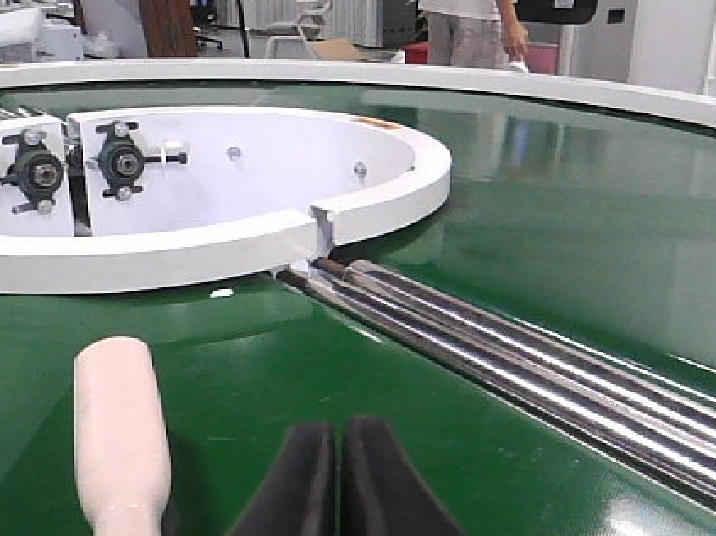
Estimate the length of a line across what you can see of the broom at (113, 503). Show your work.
Physical size: about 3.3 cm
Edge pixels: (80, 503), (166, 503)
Size in pixels = 166 - 80 = 86 px
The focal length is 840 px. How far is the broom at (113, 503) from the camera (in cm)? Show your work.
Distance from the camera = focal length * physical size / size in pixels = 840 * 3.3 / 86 = 32.2 cm
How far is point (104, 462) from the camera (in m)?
0.335
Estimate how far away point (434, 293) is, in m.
0.653
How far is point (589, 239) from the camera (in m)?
0.783
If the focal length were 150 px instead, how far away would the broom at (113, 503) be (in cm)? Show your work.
Distance from the camera = focal length * physical size / size in pixels = 150 * 3.3 / 86 = 5.8 cm
